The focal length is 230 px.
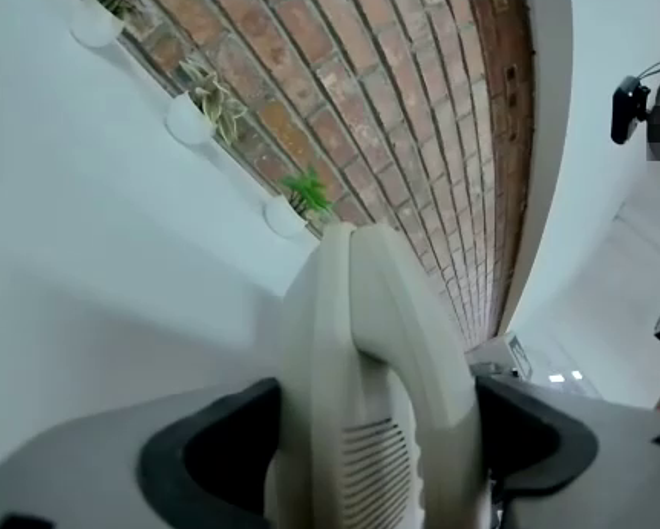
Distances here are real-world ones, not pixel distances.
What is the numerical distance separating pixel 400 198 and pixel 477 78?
32.9 centimetres

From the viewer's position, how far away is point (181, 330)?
0.423 ft

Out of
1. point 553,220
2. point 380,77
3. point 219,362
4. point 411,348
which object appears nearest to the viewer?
point 411,348

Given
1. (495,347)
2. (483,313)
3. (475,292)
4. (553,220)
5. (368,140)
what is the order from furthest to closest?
(483,313), (475,292), (553,220), (368,140), (495,347)

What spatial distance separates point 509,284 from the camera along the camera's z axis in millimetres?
1268

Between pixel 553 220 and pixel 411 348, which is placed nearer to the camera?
pixel 411 348

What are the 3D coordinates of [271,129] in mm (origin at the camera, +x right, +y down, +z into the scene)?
(-101, -218, 351)

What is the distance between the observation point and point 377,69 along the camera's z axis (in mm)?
321

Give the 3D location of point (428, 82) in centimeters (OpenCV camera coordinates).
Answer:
(17.1, -35.4, 34.9)

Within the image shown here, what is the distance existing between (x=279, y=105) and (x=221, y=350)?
35.5 centimetres

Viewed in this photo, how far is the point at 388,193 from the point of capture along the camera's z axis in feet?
1.669

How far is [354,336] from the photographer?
0.078 meters

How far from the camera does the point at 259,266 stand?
0.245m

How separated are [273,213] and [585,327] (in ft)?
11.346

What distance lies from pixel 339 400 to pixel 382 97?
45.7cm

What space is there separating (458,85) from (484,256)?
29.95 inches

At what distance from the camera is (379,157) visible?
1.440ft

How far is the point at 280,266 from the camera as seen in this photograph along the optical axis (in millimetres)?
285

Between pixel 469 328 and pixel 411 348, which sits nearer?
pixel 411 348

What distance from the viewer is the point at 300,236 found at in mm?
426

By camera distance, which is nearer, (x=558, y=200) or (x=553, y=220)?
(x=558, y=200)

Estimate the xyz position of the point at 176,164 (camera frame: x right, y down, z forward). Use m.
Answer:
(-0.154, -0.097, 0.207)
